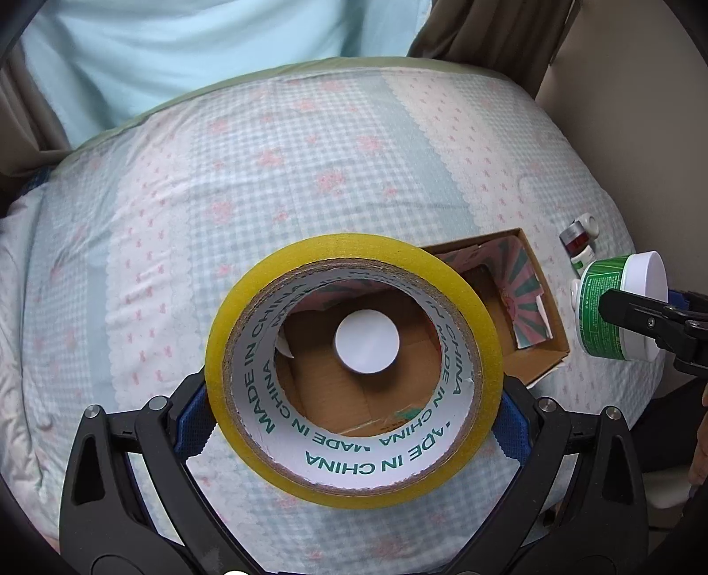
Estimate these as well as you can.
**Question:** How wide is the white lid near column 367, row 342 where the fingers would close on it?
(A) 69 mm
(B) 122 mm
(C) 39 mm
**Answer:** A

**Question:** How far would I have to move to get from the cardboard box near column 343, row 402 to the yellow tape roll near column 325, row 468 in a straight line?
(A) 214 mm
(B) 421 mm
(C) 827 mm
**Answer:** A

**Question:** How far is the white lid near column 367, row 342 from me, looking through this camera?
(A) 451 mm
(B) 737 mm
(C) 276 mm
(D) 168 mm
**Answer:** C

